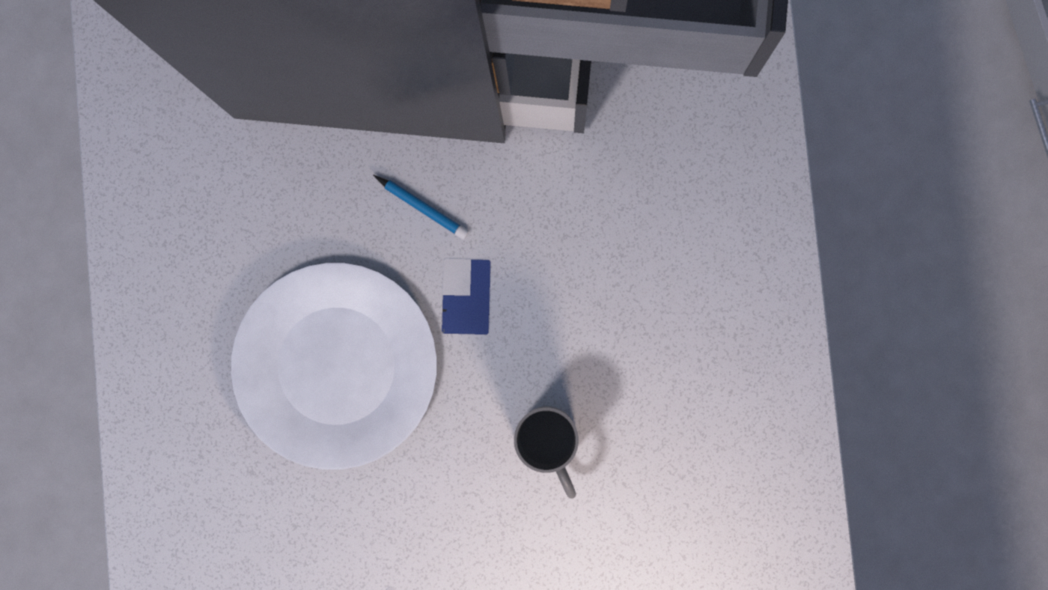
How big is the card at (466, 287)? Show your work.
Physical size ≈ 8.5 cm
Edges: (465, 333), (467, 259)
Size in pixels = √((467 - 465)² + (333 - 259)²) = 74 px
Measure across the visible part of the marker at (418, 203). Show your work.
Physical size ≈ 12.9 cm
Edges: (373, 174), (466, 235)
Size in pixels = √((466 - 373)² + (235 - 174)²) = 111 px
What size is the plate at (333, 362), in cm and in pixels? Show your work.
Physical size ≈ 23.1 cm
Edges: (333, 263), (333, 469)
Size in pixels = 469 - 263 = 206 px
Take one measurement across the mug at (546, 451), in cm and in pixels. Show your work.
Physical size ≈ 6.7 cm
Edges: (516, 450), (575, 453)
Size in pixels = √((575 - 516)² + (453 - 450)²) = 59 px
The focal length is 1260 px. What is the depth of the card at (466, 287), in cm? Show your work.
Distance = focal length × physical size / size in pixels = 1260 × 8.5 / 74 = 144.7 cm
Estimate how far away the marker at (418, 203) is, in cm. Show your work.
Distance = focal length × physical size / size in pixels = 1260 × 12.9 / 111 = 146.4 cm
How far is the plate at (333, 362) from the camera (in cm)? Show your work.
Distance = focal length × physical size / size in pixels = 1260 × 23.1 / 206 = 141.3 cm
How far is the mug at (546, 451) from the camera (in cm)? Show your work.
Distance = focal length × physical size / size in pixels = 1260 × 6.7 / 59 = 143.1 cm
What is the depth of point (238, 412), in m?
1.435
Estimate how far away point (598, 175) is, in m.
1.445
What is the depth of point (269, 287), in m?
1.425
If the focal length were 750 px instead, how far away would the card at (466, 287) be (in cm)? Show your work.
Distance = focal length × physical size / size in pixels = 750 × 8.5 / 74 = 86.1 cm
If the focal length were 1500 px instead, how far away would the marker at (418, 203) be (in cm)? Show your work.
Distance = focal length × physical size / size in pixels = 1500 × 12.9 / 111 = 174.3 cm
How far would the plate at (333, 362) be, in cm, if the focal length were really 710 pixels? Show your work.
Distance = focal length × physical size / size in pixels = 710 × 23.1 / 206 = 79.6 cm
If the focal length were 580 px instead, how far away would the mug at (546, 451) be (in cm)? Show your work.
Distance = focal length × physical size / size in pixels = 580 × 6.7 / 59 = 65.9 cm
